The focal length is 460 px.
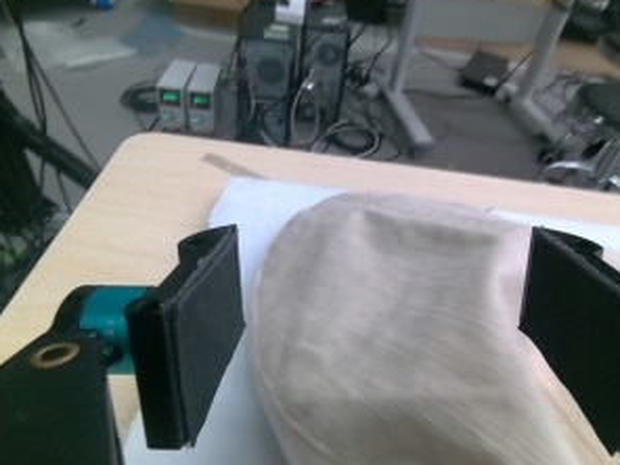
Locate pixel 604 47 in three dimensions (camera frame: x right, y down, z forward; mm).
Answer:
(973, -613, 1435)

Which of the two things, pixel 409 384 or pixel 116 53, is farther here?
pixel 116 53

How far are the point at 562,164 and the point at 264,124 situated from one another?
0.94 m

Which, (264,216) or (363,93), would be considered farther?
(363,93)

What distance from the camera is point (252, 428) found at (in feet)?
0.66

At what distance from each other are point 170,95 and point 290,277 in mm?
1402

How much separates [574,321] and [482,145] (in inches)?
69.21

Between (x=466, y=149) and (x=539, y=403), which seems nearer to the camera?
(x=539, y=403)

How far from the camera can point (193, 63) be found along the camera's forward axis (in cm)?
157.9

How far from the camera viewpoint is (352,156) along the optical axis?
1498mm

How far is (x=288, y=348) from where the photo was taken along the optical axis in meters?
0.17

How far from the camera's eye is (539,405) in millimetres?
111

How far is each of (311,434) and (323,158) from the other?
29.3 cm

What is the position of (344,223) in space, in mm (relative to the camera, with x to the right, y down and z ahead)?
(17, -4, 216)

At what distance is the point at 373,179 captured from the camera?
0.38 m

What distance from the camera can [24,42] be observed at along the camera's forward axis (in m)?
0.78

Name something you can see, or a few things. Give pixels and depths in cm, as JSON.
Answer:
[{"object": "cap", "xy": [399, 331], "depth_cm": 14.3}]

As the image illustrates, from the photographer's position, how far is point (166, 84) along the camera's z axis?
4.774ft
